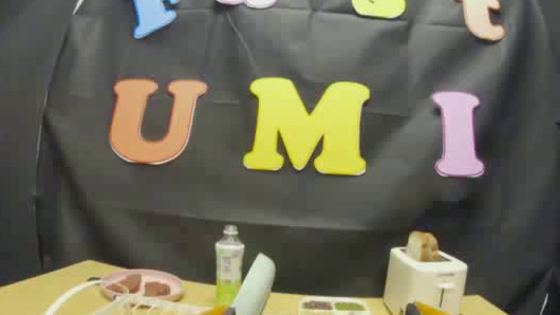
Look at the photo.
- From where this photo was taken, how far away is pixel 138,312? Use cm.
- approx. 56.1 centimetres
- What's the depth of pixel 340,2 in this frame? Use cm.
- approx. 100.6 centimetres
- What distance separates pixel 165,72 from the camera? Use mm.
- approx. 1024 millimetres
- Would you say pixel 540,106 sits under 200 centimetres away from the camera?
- yes
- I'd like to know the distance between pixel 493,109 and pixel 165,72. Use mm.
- approx. 1035 millimetres
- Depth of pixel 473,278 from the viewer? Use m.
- approx. 0.817 metres
